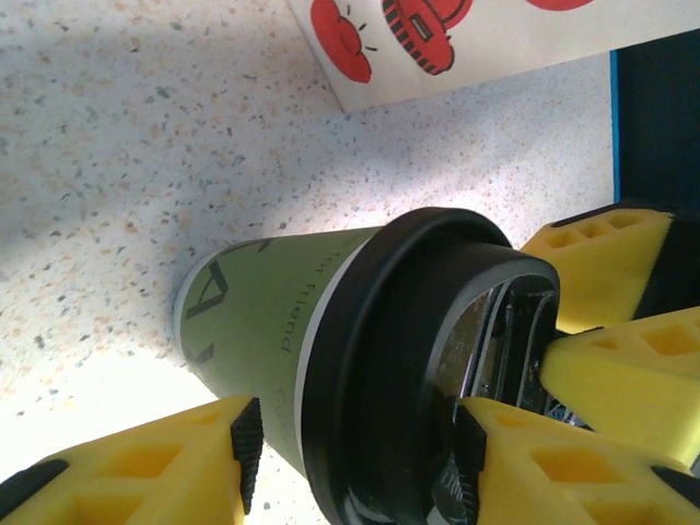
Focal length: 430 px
> I want to know how far the spot at pixel 198,160 is from the spot at pixel 569,388. (in centimeters) Just the number.
15.2
> Determine the distance from the spot at pixel 504,268 to the spot at pixel 135,245. (in centimeters) Just the number.
13.0
> I need to know if the spot at pixel 198,160 is closer than 7 cm to the camera.
no
